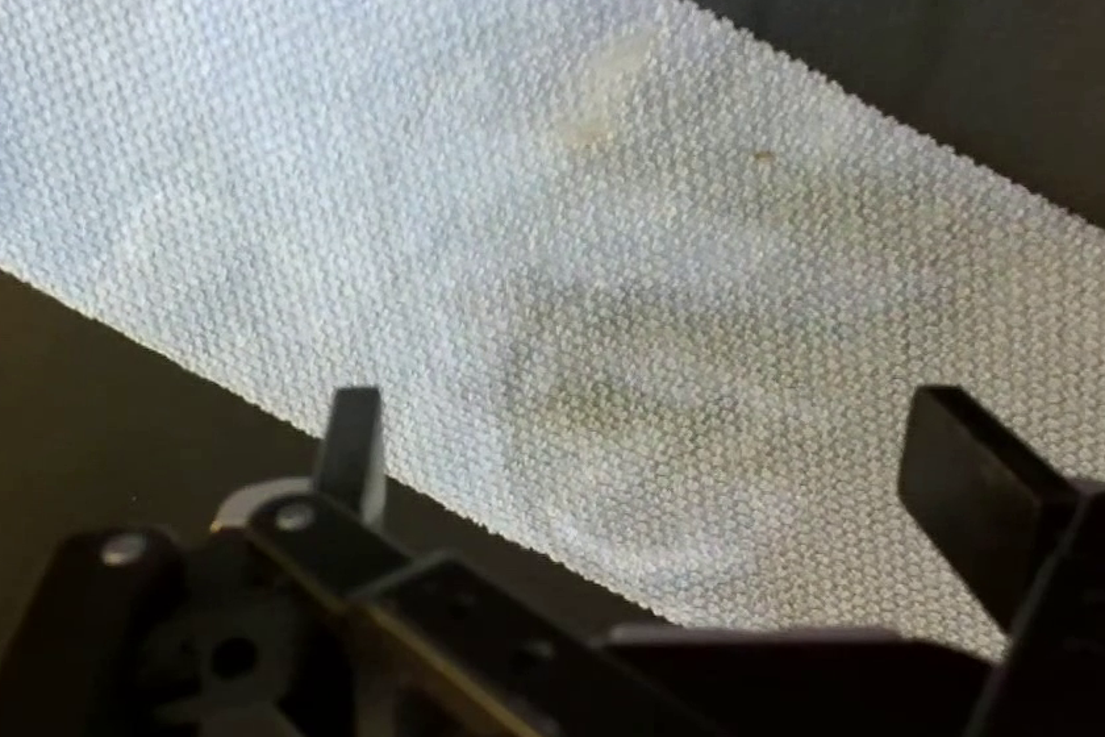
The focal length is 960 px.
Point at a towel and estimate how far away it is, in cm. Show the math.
Pixel: (333, 130)
Edge pixels: (472, 518), (730, 26)
Span in pixels = sqrt((730 - 472)**2 + (518 - 26)**2) = 556 px
Real span ~ 17.5 cm
Distance from the camera = focal length * real span / span in pixels = 960 * 17.5 / 556 = 30.2 cm
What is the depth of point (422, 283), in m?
0.311
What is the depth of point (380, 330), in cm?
31.9
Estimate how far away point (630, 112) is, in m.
0.283
